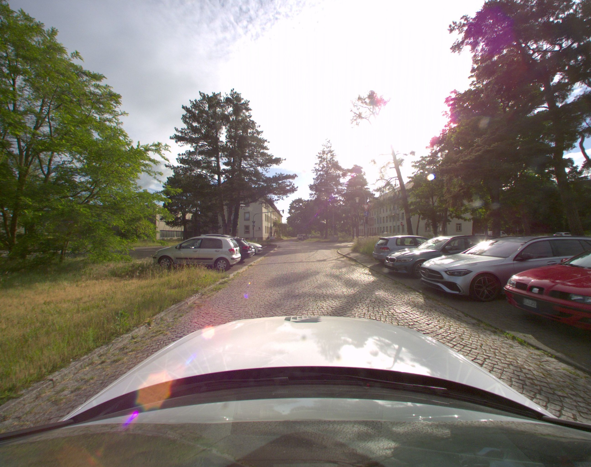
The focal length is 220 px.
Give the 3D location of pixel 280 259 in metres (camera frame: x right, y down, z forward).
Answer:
(-1.23, 1.76, 14.33)

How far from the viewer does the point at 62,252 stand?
28.2 ft

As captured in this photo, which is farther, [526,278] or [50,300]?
[50,300]

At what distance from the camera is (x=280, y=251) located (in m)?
22.7

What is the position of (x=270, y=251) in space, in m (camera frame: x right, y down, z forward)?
(-2.97, 1.93, 22.42)

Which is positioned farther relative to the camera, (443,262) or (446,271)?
(443,262)

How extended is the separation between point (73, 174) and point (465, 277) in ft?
46.4

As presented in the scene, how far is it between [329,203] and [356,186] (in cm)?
754

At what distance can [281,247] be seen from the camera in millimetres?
28719

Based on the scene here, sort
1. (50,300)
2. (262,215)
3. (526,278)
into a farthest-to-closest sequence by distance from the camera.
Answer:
1. (262,215)
2. (50,300)
3. (526,278)

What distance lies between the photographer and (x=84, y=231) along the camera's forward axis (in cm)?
760

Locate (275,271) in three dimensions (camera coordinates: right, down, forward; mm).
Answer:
(-1063, 1693, 9762)

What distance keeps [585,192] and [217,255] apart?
17.9 metres

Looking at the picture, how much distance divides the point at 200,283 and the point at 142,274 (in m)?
3.01

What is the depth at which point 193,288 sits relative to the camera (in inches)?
235

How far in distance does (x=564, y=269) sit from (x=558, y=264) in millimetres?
721

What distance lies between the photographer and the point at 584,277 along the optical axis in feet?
11.3

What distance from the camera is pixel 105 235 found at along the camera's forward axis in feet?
25.6

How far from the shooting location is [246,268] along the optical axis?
11206mm

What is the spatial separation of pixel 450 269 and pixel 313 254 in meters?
12.8

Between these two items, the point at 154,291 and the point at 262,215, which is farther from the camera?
the point at 262,215

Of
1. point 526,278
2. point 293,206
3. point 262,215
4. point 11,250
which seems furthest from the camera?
point 293,206

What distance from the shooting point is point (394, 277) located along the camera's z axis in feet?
26.8
